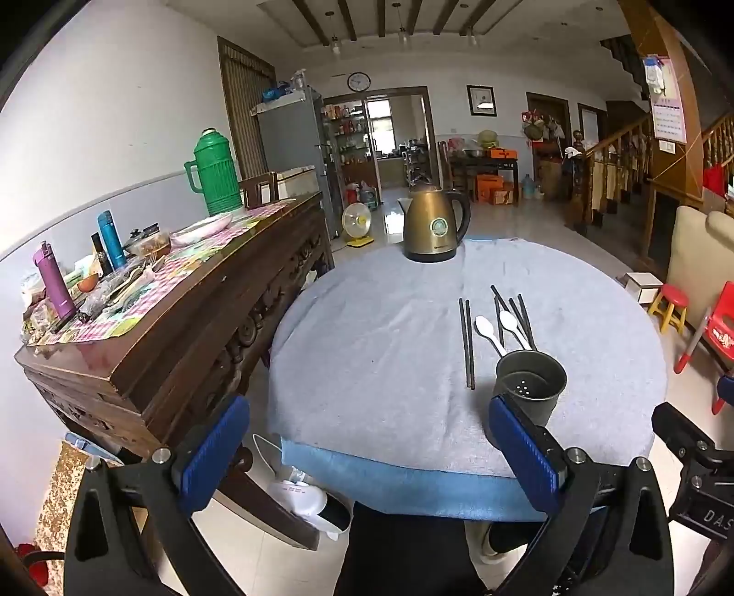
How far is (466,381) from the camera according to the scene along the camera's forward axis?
1.281ft

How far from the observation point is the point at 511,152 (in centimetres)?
319.5

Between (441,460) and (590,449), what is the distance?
8.08 inches

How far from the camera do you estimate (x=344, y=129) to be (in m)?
3.910

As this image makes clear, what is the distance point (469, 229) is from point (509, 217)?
841 mm

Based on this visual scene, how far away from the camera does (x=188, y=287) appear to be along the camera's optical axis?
33.8cm

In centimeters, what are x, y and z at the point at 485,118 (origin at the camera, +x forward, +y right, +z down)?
(353.1, 198.0, -326.0)

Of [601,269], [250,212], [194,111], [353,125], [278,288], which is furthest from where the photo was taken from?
[353,125]

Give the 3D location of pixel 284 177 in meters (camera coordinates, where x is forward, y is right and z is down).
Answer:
(1.610, -0.527, -0.891)

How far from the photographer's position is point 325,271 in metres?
1.069

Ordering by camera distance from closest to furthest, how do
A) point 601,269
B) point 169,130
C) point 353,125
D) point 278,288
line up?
point 278,288
point 169,130
point 601,269
point 353,125

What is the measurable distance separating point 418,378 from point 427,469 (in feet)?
0.513

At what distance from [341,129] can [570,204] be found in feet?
11.895

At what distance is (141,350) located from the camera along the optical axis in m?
0.240

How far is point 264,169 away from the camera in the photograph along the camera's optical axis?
2.620 meters

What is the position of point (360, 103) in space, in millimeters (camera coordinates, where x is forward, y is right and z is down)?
(3704, -84, -3510)

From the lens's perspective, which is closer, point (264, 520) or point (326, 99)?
point (264, 520)

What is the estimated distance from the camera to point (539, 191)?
3.799 meters

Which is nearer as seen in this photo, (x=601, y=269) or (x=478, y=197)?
(x=601, y=269)

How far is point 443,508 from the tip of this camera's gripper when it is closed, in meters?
0.214

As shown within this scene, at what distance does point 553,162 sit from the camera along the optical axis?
3512 mm

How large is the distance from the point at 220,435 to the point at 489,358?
422 mm

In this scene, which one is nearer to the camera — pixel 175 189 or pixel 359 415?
pixel 359 415

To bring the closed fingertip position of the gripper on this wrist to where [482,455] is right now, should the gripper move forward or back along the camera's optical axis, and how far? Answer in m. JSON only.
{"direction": "forward", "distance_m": 0.151}

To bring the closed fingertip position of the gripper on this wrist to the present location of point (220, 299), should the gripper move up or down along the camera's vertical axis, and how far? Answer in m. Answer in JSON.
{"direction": "up", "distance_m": 0.060}

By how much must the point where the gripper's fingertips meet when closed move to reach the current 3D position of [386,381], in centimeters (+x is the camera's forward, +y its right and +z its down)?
(29.1, 3.2, 6.6)

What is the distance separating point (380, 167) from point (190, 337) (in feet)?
16.696
